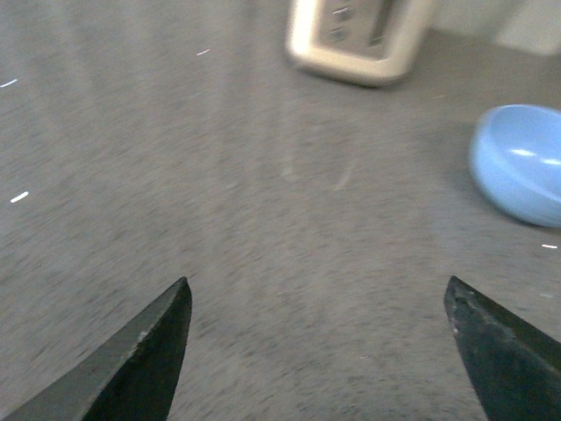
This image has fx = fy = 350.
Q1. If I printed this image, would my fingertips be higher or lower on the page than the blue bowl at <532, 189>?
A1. lower

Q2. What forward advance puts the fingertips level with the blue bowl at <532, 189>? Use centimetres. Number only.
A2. 18.0

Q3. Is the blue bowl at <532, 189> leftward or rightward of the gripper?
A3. right

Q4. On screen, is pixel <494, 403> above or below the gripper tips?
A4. below

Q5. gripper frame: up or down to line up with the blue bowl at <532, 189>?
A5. down

